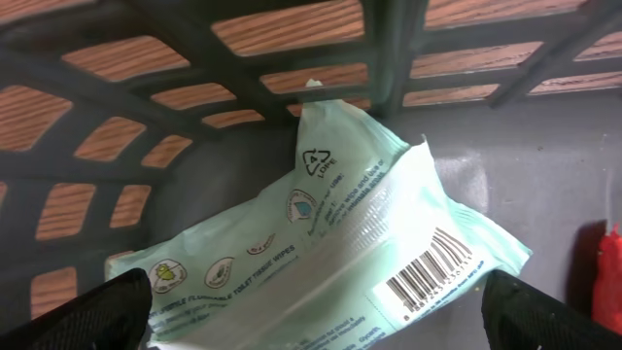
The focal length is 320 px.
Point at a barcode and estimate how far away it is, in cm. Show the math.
Pixel: (418, 283)
Edges: (401, 302), (458, 240)
Size in pixels = sqrt((458 - 401)**2 + (302 - 240)**2) = 84 px
True size ~ 2.4 cm
Depth = focal length * true size / size in pixels = 320 * 2.4 / 84 = 9.1 cm
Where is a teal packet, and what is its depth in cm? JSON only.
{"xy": [392, 248], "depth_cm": 8.6}
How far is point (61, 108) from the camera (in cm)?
7.2
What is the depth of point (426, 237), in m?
0.087
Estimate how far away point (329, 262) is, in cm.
8.7
